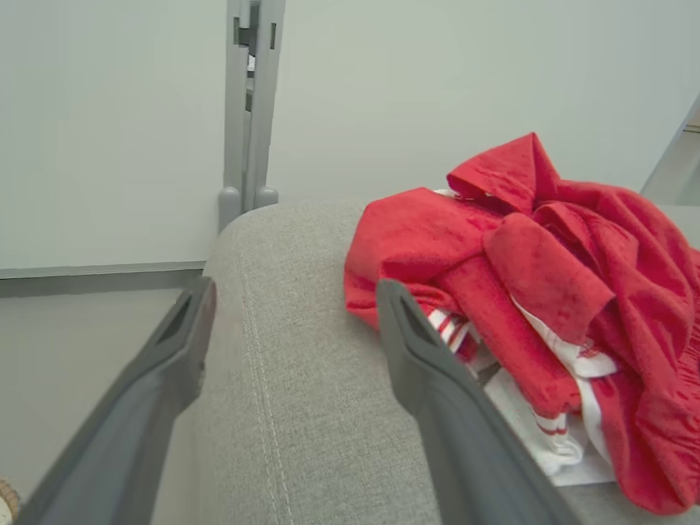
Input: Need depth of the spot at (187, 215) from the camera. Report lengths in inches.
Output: 27.2 in
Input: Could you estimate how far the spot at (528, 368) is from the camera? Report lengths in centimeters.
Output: 21.3 cm
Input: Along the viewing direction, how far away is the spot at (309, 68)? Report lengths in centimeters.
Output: 62.9 cm
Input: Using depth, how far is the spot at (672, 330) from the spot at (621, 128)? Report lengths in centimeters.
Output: 90.3 cm
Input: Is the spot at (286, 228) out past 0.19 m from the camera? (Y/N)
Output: Y
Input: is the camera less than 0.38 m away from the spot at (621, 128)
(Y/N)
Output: N
